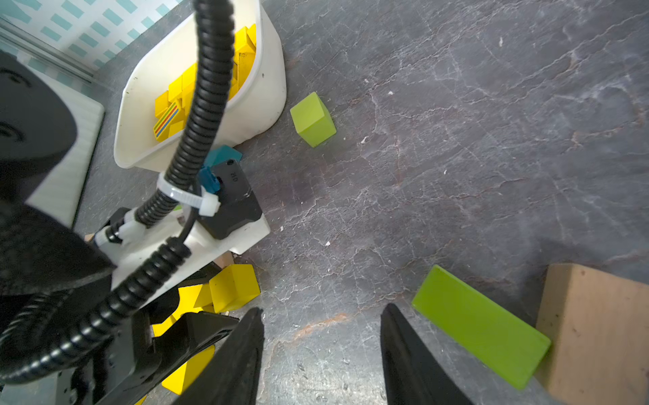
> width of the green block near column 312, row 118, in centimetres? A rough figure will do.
3 centimetres
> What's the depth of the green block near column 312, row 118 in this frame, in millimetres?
208 millimetres
